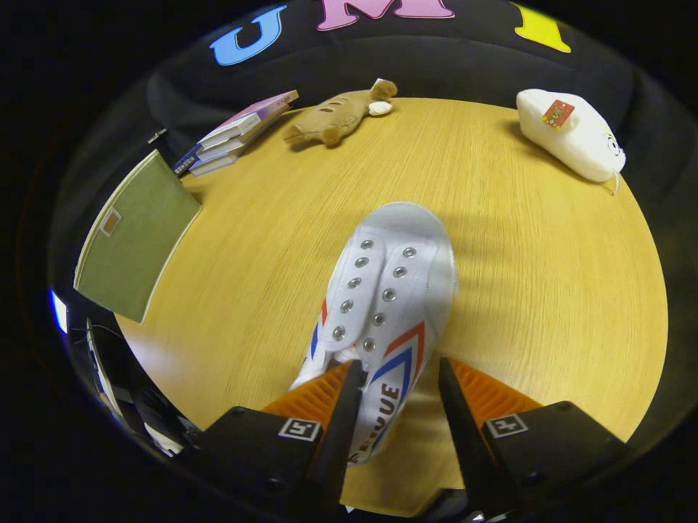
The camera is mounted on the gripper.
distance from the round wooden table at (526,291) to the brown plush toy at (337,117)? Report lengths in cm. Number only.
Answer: 39.4
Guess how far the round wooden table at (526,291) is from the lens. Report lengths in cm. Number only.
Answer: 15.4
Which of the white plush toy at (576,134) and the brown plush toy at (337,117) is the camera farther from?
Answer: brown plush toy
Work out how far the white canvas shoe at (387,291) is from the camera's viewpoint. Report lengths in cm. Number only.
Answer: 14.3
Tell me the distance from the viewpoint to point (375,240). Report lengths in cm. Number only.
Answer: 16.7
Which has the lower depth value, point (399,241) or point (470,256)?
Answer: point (399,241)
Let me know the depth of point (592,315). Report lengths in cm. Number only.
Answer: 11.8
